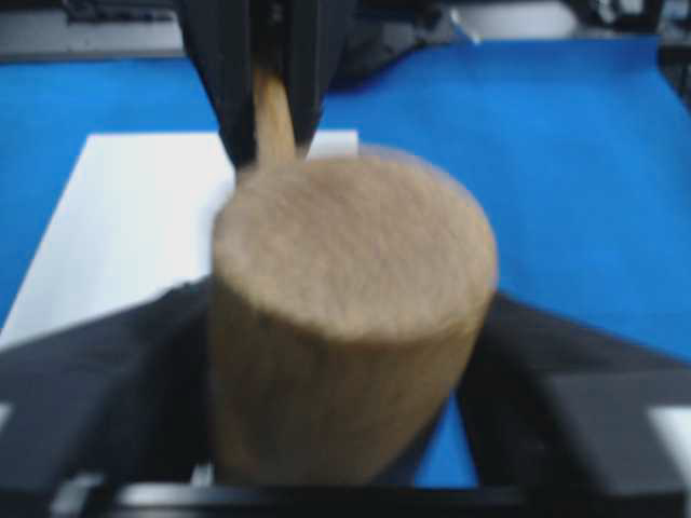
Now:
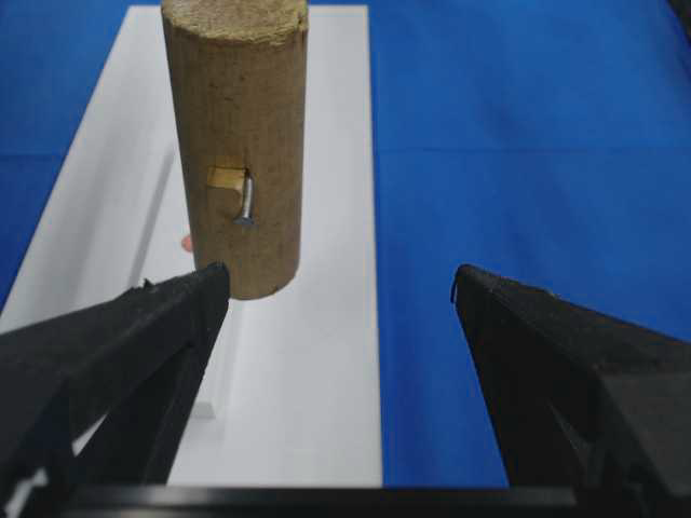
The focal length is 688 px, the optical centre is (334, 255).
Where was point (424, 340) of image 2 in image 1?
out of view
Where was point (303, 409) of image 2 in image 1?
out of view
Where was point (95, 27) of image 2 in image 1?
[48, 160]
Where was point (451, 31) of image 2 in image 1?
[452, 159]
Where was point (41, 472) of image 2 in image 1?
on the gripper
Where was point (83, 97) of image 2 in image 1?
[27, 251]
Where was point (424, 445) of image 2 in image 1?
out of view
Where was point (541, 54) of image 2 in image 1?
[555, 186]
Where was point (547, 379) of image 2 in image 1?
on the gripper
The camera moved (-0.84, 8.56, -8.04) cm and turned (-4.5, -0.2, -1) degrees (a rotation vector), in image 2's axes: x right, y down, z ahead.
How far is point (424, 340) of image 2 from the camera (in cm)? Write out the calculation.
Match in image 1: out of view, so can't triangulate
Depth by eye ≈ 40.7 cm
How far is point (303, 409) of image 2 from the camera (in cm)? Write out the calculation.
Match in image 1: out of view, so can't triangulate
Depth by eye ≈ 37.5 cm
